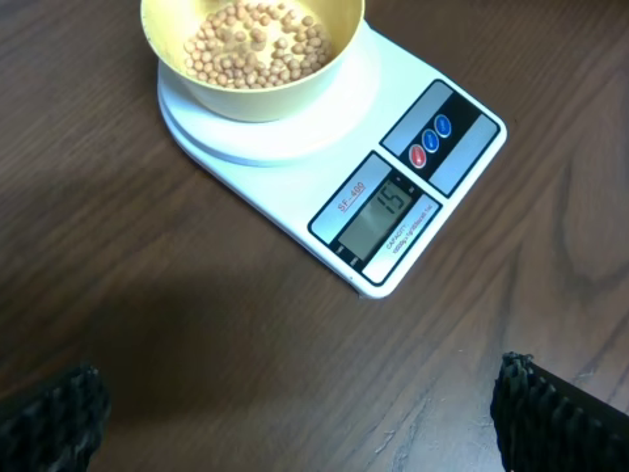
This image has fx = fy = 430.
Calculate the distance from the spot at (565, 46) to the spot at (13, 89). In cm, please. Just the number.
41.2
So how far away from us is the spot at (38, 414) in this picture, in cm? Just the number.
7.6
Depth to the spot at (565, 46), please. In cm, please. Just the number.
32.9
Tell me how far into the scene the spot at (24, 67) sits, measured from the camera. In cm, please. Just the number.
30.5
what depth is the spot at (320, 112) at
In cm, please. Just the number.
25.2
